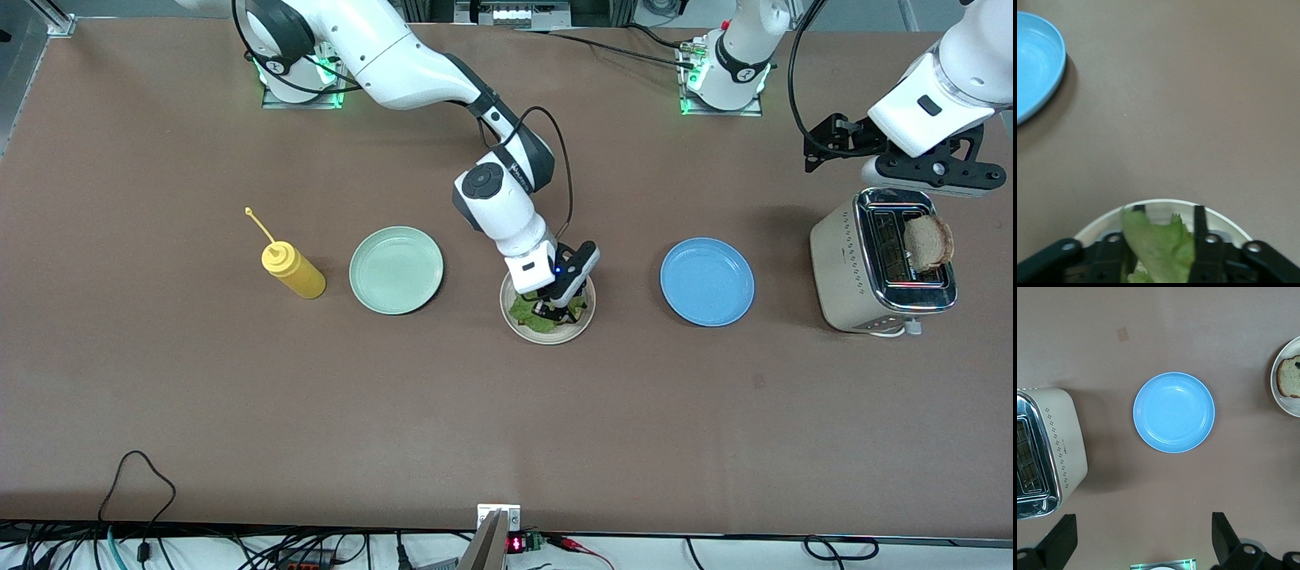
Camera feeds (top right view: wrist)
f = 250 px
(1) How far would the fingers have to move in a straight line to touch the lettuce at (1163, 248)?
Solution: Around 1.3 in, I'd say.
